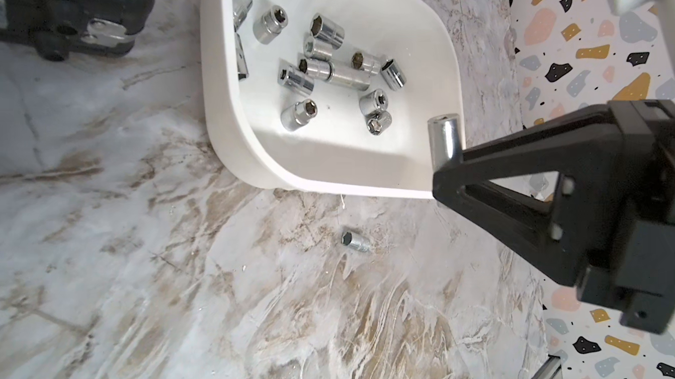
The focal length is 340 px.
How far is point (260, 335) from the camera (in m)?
0.24
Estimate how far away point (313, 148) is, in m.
0.28
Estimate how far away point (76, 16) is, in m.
0.14
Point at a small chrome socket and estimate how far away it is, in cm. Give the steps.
Location: (300, 113)
Edge pixels: (282, 124), (316, 105)
Apparent span = √((316 − 282)² + (124 − 105)²) = 39 px
True span ≈ 3.0 cm
Depth = focal length × true span ÷ apparent span = 340 × 3.0 ÷ 39 = 26.2 cm
